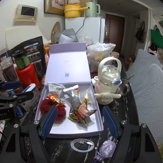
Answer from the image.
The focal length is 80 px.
est. distance the point at (128, 126) to the brown-green snack packet at (81, 114) (centimetres) = 18.4
closer to camera (the point at (122, 100) vs the brown-green snack packet at (81, 114)) = brown-green snack packet at (81, 114)
the point at (118, 112) z-depth (centimetres) = 28.9
depth of the open lilac box at (69, 130) (centimetres) = 23.2
the red-gold foil packet at (56, 100) range from camera (centimetres) = 25.5
the cream character-shaped bottle at (107, 87) z-depth (centimetres) = 25.6
